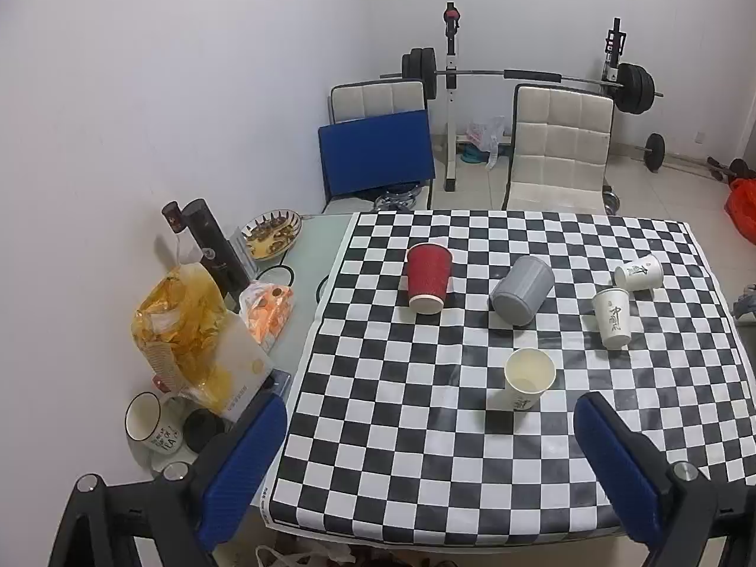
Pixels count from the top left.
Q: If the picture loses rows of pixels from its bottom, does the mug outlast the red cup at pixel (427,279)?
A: No.
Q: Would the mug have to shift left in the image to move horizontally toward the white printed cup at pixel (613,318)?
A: No.
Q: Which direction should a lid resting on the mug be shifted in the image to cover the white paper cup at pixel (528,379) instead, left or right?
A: Right.
